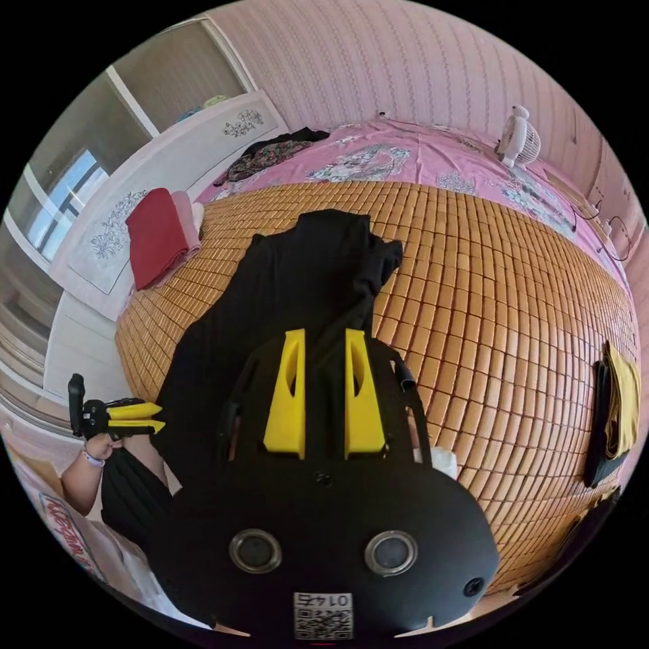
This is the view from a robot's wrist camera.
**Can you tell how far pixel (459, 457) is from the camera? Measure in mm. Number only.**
153

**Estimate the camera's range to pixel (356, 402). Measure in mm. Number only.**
72

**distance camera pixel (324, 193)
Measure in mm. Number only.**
411

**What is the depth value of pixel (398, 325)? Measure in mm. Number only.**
236

